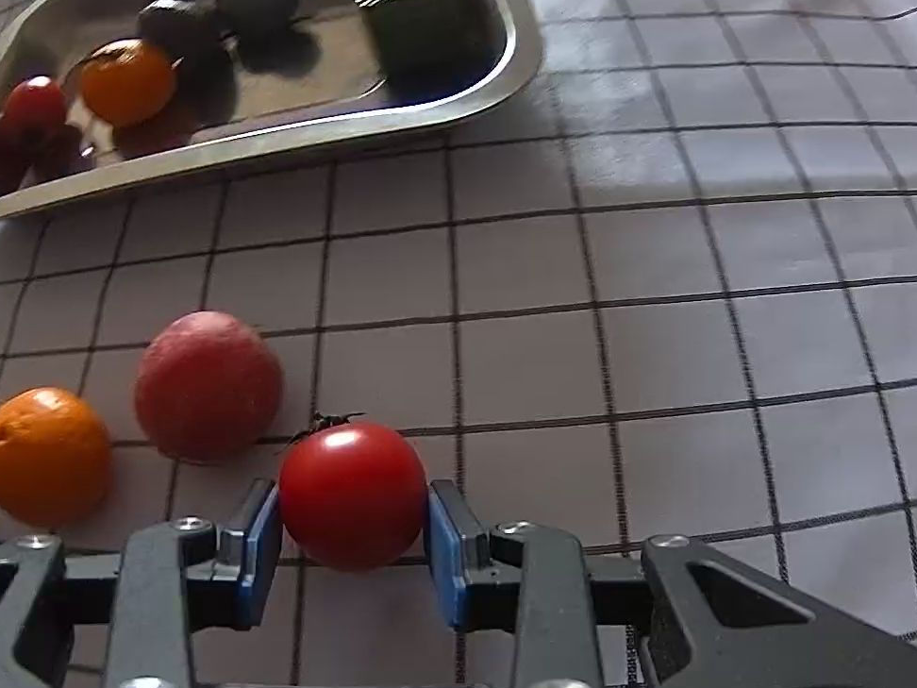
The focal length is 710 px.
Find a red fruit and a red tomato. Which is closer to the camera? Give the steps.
Red fruit: at (209, 379), depth ≈ 17.1 cm
Red tomato: at (351, 486), depth ≈ 12.4 cm
Compare the depths: 12.4 < 17.1
Closer: red tomato
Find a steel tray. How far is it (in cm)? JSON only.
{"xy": [320, 94], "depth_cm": 27.2}
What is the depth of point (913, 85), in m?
0.21
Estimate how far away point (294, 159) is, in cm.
24.8
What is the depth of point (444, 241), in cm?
21.7
